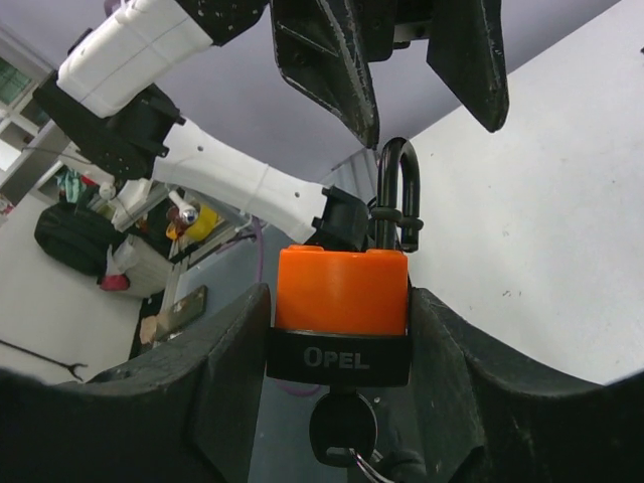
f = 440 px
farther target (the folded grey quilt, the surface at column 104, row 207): not in this picture
range to the surface at column 168, row 67: 37.2 centimeters
